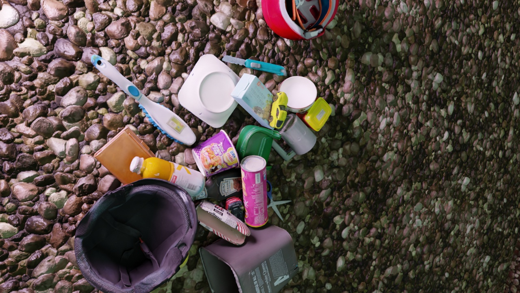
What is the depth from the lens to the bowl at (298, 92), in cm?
111.8
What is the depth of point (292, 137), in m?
1.10
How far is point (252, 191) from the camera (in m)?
1.01
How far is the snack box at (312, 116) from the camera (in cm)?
116.1
